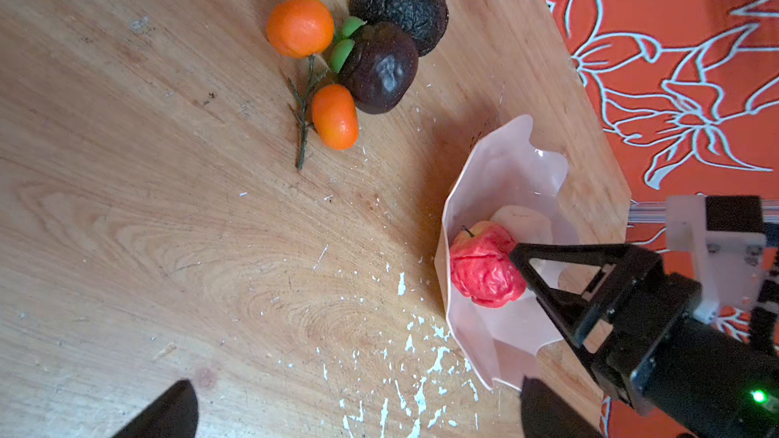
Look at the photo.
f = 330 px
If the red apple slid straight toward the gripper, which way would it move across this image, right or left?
left
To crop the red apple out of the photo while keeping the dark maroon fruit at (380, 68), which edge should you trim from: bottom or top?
bottom
